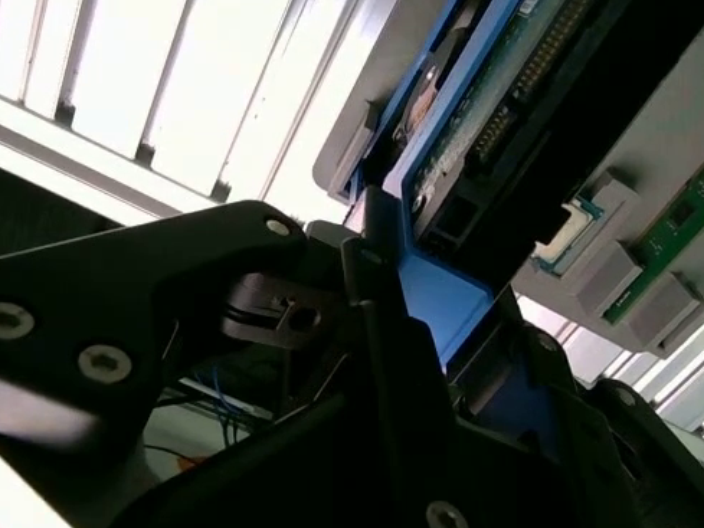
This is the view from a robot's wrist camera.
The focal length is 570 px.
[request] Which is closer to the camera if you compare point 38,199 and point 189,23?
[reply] Point 189,23
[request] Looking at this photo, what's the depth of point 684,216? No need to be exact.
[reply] Approx. 25 cm
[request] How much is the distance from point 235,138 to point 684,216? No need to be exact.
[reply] Approx. 21 cm
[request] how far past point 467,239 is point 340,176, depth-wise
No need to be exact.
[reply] Approx. 14 cm
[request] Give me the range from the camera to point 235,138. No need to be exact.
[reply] Approx. 27 cm
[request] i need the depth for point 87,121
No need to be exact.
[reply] Approx. 28 cm
